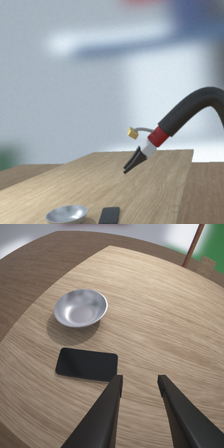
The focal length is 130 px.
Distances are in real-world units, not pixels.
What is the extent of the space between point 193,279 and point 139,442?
77.2 centimetres

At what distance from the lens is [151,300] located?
1.440 feet

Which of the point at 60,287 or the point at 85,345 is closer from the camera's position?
the point at 85,345

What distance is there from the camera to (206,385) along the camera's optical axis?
26.9cm

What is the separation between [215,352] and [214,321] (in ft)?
0.508

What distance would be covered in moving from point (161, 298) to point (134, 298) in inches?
4.33

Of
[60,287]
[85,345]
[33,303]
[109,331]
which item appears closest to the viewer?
[85,345]

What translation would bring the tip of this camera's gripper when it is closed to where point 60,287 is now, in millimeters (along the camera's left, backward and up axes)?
(231, -313, 228)

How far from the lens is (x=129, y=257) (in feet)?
2.117

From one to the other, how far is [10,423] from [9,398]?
5.9 centimetres

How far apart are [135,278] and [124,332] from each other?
0.290 m

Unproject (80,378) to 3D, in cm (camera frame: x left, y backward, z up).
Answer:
(7.0, -27.6, -9.2)

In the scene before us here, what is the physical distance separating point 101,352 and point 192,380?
24.3 centimetres

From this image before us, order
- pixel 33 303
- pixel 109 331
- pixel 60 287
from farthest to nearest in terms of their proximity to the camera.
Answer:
pixel 60 287 → pixel 33 303 → pixel 109 331

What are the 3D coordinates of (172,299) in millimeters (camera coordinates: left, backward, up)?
(-229, -455, 141)

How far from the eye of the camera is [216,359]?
315 millimetres

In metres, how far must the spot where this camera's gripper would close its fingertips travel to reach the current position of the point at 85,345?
0.211

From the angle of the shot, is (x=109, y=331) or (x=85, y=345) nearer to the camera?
(x=85, y=345)

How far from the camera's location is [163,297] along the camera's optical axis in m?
0.458

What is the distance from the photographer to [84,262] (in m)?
0.579

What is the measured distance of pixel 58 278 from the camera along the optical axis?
1.821 meters

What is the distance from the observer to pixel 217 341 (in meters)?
0.355

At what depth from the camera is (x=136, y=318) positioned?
0.386m

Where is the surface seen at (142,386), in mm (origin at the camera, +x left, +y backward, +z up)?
(-66, -274, -114)
